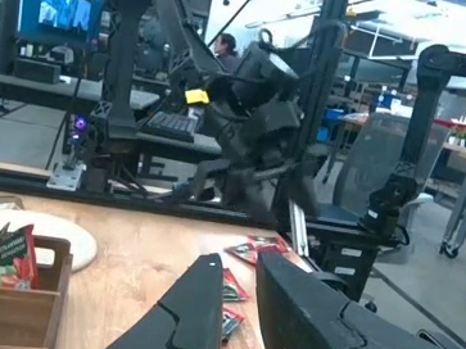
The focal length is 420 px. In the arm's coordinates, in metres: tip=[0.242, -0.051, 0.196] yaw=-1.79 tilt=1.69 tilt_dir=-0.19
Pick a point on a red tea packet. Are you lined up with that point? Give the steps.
Red tea packet: pixel (9, 262)
Where the gripper would land if lowered vertically: below the image
Error right in the image ≈ -0.157 m
Error up in the image ≈ 0.251 m
Image right, in the arm's axes = (cos(yaw), sin(yaw)) = (cos(-1.79), sin(-1.79)) = (-0.217, -0.976)
Image up, in the arm's axes = (-sin(yaw), cos(yaw)) = (0.976, -0.217)
Move = error right × image right + error up × image up = -0.157 × (-0.217, -0.976) + 0.251 × (0.976, -0.217) = (0.279, 0.099) m
Target = tip + move = (0.242, -0.051) + (0.279, 0.099) = (0.521, 0.048) m
Length of the move = √(0.279² + 0.099²) = 0.296 m
Lined up (within 0.02 m)? 0.296 ≥ 0.02, so no
